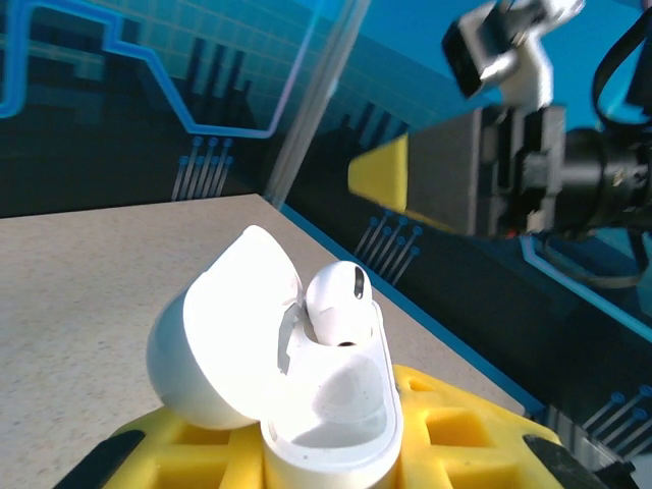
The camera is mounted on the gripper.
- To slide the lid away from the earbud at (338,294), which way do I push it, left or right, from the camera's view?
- Left.
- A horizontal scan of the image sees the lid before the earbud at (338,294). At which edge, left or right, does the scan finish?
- Right.
